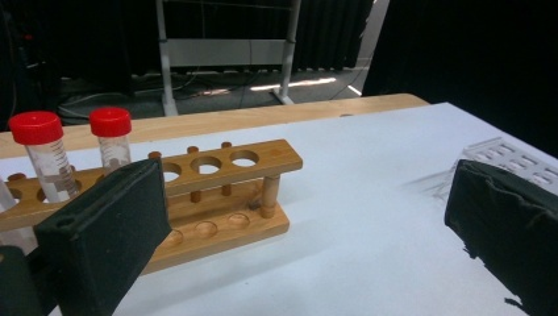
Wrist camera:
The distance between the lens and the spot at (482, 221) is 74mm.
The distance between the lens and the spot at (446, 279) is 257mm.
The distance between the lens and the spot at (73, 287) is 58mm.
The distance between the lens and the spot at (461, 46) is 1149mm.
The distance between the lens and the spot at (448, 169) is 407mm.
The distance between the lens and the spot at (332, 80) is 2393mm.
